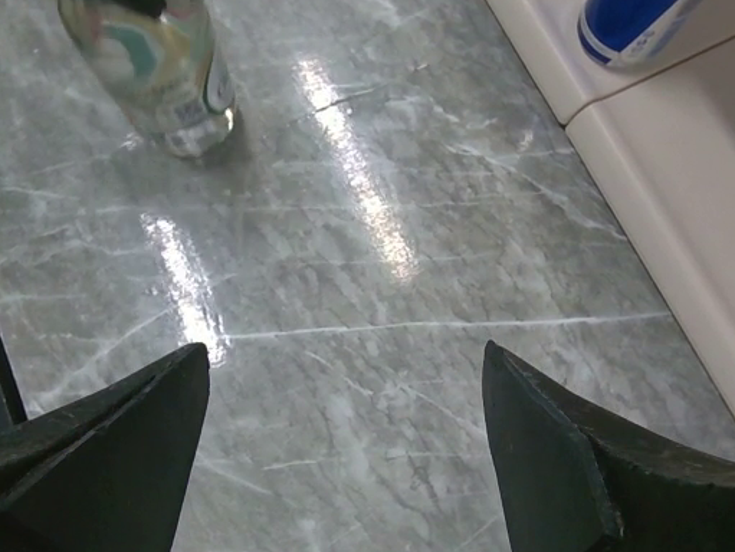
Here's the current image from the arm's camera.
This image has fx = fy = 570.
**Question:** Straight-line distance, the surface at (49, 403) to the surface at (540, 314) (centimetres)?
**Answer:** approx. 29.8 cm

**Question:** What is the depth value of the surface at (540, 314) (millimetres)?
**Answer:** approx. 336 mm

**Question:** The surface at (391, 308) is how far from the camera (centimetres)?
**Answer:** approx. 33.8 cm

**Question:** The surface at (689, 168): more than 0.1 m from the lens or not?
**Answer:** yes

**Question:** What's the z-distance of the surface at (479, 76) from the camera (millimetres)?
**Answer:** approx. 367 mm

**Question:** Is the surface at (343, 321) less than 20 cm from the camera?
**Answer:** no

